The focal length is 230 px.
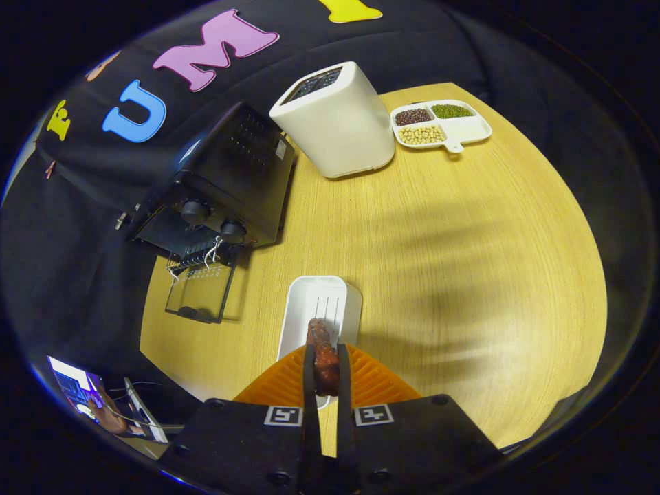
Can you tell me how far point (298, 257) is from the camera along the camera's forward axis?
0.326 meters

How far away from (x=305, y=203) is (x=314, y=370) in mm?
311

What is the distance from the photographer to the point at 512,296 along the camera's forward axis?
0.165 m

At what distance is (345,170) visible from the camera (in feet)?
1.056

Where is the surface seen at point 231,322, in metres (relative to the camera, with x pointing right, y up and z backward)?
(-0.171, -0.147, -0.344)

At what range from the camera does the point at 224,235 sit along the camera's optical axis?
0.292m

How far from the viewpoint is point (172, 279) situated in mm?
557

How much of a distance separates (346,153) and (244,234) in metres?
0.194

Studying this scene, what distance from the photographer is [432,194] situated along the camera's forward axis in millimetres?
260

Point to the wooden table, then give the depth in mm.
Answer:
[461,275], 205 mm

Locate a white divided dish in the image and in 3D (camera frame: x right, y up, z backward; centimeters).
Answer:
(441,125), at (17.9, 22.7, -27.8)

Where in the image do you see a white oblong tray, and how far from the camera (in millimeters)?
(317, 306), 256 millimeters

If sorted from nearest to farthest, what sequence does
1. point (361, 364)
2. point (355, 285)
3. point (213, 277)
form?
point (361, 364) → point (355, 285) → point (213, 277)

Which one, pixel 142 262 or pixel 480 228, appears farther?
pixel 142 262

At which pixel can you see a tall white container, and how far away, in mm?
(334, 124), 240 mm

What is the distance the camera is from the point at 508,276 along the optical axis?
17.6 cm

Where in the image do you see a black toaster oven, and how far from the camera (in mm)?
(221, 185), 250 mm

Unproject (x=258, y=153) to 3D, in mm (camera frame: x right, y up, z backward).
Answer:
(-114, 175, -321)

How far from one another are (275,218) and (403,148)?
242mm

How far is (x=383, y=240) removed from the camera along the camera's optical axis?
27.0cm

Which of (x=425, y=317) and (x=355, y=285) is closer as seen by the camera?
(x=425, y=317)

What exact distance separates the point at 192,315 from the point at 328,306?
0.875 feet
